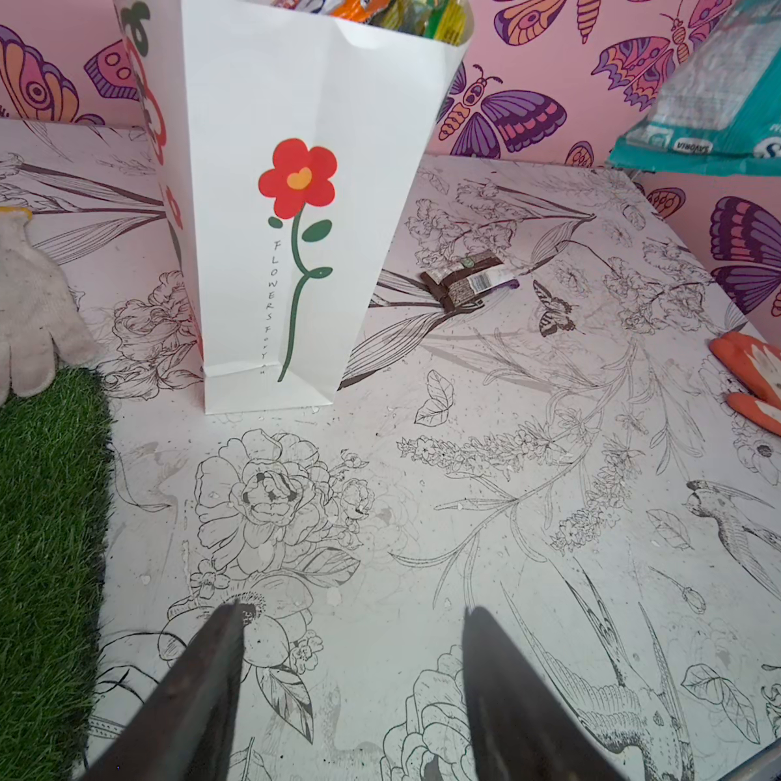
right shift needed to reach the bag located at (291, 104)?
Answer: no
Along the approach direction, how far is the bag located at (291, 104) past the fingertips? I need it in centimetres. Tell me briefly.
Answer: It's 15.6 cm.
